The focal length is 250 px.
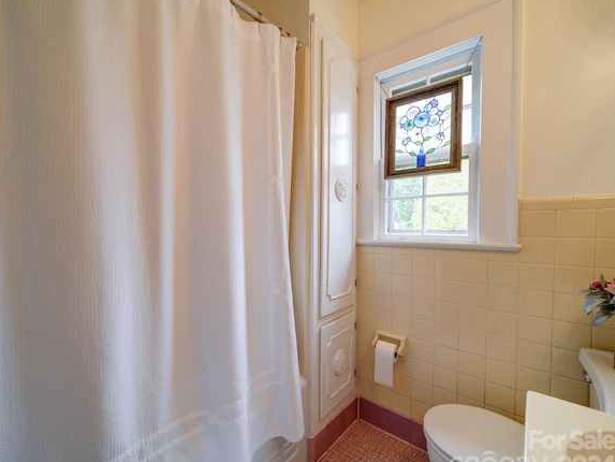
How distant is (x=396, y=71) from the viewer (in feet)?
4.91

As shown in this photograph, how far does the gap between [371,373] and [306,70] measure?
1.78m

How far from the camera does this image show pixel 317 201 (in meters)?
1.28

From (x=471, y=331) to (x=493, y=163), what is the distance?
0.82 meters

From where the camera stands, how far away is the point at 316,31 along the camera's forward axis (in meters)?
1.26

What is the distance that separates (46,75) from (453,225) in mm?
1673

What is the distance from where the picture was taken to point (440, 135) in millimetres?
1378

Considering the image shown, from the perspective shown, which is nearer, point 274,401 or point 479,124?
point 274,401

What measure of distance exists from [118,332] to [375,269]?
1.30m

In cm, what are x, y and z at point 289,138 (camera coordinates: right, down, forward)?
(-9, -44, 119)

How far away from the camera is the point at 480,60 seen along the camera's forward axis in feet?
4.25

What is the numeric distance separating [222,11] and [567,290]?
69.0 inches

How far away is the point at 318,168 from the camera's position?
129 cm

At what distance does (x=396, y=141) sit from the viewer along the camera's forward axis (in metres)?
1.51

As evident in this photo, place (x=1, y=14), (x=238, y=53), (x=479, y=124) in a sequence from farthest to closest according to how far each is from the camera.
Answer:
(x=479, y=124), (x=238, y=53), (x=1, y=14)

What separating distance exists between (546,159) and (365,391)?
1.56 metres

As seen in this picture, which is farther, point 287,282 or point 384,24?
point 384,24

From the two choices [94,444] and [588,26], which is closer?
[94,444]

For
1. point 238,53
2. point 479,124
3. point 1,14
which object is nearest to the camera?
point 1,14

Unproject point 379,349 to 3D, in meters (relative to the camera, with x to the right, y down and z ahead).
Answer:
(0.40, 0.68, 1.41)

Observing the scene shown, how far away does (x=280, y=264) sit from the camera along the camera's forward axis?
1079 mm

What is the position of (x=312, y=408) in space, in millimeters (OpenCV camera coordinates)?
(22, 922, 1259)

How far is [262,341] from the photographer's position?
1.07 meters
